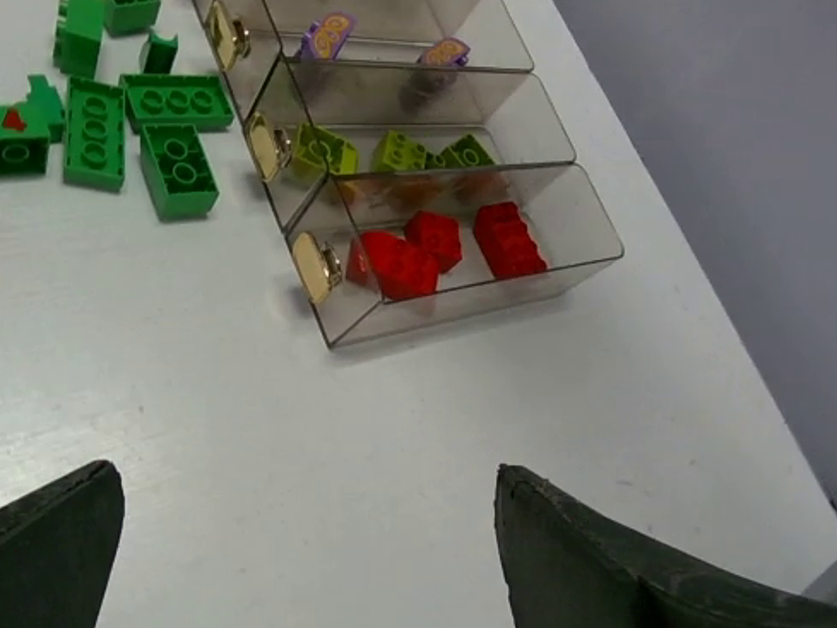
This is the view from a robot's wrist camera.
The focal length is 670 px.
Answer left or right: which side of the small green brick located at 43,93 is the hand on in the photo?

right

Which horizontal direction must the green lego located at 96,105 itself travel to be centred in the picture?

right

